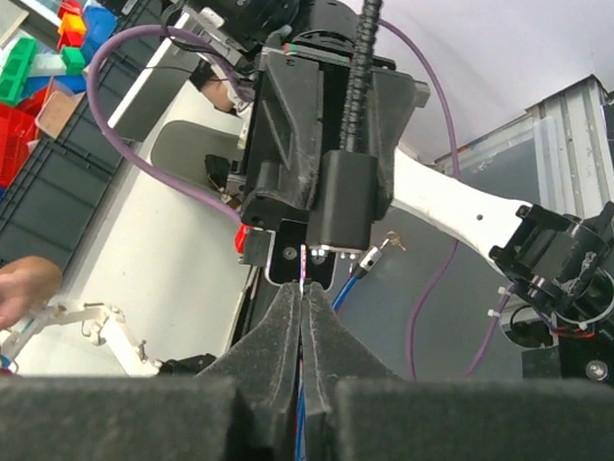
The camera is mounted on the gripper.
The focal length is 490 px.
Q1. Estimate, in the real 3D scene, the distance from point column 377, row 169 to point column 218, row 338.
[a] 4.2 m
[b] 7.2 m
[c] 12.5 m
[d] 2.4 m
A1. [d] 2.4 m

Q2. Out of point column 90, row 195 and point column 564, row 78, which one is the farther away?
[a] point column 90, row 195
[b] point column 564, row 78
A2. [a] point column 90, row 195

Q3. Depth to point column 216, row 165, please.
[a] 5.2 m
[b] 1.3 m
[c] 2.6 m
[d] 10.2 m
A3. [c] 2.6 m

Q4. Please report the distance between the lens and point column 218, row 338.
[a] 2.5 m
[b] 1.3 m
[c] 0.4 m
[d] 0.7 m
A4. [a] 2.5 m

